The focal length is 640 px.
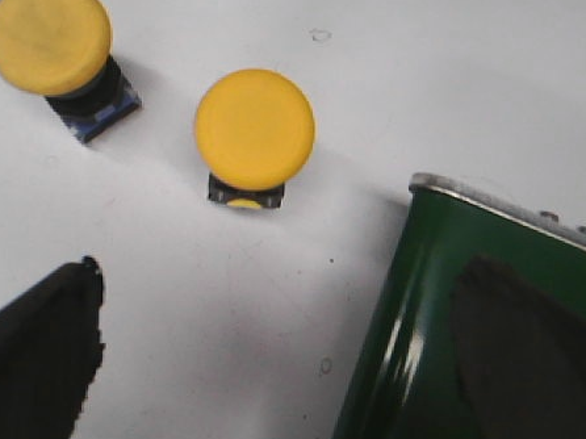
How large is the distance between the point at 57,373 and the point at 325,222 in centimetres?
17.6

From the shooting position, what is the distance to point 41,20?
0.194m

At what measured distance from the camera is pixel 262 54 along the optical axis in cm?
27.8

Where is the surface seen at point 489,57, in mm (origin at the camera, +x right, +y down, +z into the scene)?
(89, -73, 289)

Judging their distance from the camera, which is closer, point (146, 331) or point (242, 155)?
point (242, 155)

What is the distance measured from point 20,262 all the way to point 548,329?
0.714 ft

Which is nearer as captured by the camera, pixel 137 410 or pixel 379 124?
pixel 137 410

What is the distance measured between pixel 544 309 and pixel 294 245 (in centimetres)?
17.4

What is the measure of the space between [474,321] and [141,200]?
0.176 meters

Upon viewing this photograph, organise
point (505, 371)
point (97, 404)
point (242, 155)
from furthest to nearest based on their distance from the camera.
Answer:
1. point (97, 404)
2. point (242, 155)
3. point (505, 371)

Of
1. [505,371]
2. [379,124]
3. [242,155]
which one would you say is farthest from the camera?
[379,124]

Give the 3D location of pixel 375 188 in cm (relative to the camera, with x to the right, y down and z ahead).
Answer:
(3.5, -1.3, 27.7)

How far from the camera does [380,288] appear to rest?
273 millimetres

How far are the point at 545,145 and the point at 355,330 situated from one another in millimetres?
118

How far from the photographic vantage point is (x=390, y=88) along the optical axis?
282mm

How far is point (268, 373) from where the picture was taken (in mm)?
265

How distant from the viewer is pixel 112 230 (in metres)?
0.264

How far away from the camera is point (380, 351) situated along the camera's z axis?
0.674 ft

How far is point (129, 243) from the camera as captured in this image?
10.40 inches

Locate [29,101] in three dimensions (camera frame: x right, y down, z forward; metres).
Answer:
(-0.110, -0.049, 0.265)

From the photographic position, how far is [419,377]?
0.659 feet

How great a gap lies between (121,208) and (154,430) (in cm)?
8.7

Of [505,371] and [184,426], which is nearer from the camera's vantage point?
[505,371]
